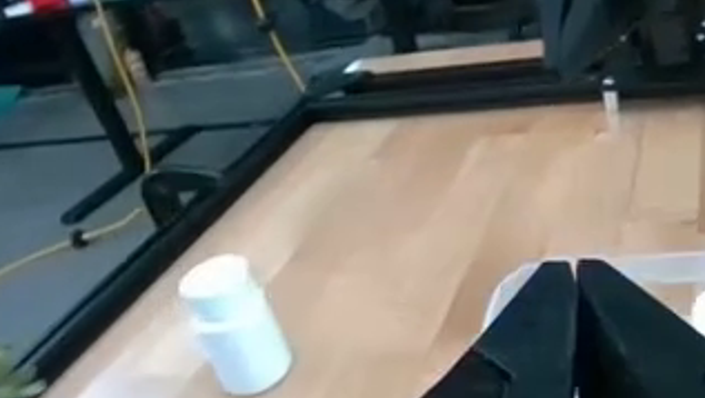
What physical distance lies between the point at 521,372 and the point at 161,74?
4.232 m

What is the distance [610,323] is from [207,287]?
1.104ft

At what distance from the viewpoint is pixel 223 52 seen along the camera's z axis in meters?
3.856

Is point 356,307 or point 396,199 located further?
point 396,199

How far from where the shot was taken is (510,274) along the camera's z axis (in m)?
0.442

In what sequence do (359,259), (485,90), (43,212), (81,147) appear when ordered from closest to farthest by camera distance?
(359,259), (485,90), (43,212), (81,147)

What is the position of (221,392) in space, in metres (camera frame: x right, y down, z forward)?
(-0.072, 0.110, 0.435)

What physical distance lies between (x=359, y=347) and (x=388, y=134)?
0.297m

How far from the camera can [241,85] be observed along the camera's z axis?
3786 millimetres

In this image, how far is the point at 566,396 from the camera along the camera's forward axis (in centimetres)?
6.5

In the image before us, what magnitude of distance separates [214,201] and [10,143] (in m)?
3.885

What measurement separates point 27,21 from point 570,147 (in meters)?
2.389

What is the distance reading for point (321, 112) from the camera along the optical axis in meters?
0.751

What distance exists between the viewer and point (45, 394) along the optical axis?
1.595 feet

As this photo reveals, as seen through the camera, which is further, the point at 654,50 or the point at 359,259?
the point at 654,50

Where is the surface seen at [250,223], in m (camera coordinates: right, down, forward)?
(-0.079, 0.019, 0.605)

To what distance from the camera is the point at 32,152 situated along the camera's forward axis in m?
3.884

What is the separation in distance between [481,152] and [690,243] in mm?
219

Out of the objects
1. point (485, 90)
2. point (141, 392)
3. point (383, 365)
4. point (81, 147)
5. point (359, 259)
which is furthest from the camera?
point (81, 147)

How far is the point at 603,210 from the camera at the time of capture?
47.0 cm

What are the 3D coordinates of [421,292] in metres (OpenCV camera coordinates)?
(0.045, 0.059, 0.456)

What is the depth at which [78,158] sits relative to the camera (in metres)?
3.614

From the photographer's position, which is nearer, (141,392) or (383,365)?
(383,365)
